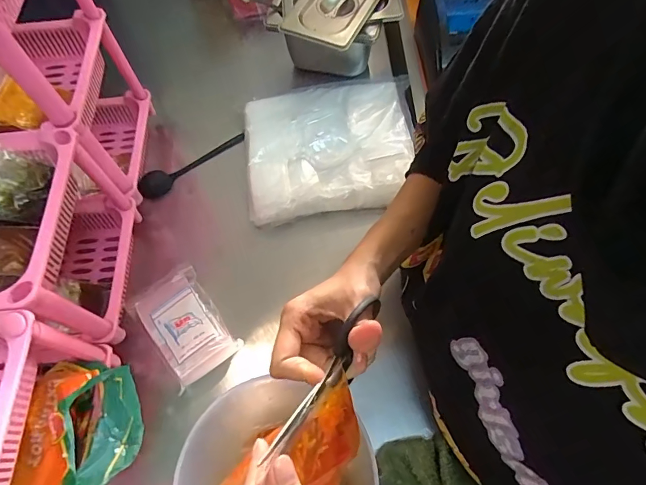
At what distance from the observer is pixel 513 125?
261 mm

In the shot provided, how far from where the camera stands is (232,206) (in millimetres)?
699

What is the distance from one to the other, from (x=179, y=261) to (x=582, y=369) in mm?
584

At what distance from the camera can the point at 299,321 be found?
0.957 ft

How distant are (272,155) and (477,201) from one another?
390 mm

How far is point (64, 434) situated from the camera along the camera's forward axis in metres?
0.371

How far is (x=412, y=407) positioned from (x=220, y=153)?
0.467 m

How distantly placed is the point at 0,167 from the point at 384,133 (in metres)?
0.480

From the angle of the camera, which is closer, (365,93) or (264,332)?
(264,332)

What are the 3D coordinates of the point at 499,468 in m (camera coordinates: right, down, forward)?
(0.173, 0.223, 0.407)

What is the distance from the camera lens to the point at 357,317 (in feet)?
0.868

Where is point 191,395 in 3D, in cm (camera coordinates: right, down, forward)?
(-16.1, 18.8, 50.6)

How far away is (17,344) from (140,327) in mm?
207

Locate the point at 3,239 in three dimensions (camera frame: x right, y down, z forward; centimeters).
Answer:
(-32.9, -0.3, 42.5)

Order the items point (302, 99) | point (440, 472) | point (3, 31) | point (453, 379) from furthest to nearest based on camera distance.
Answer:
point (302, 99)
point (453, 379)
point (440, 472)
point (3, 31)

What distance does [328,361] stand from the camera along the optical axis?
0.297 m

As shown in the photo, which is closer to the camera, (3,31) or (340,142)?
(3,31)

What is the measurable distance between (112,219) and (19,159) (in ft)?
0.549

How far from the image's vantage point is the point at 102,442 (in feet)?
1.354

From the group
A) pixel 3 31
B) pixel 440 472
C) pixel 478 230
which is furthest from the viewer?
pixel 440 472

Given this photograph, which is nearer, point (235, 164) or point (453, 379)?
point (453, 379)

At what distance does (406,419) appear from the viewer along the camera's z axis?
0.477 m

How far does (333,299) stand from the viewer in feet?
0.959
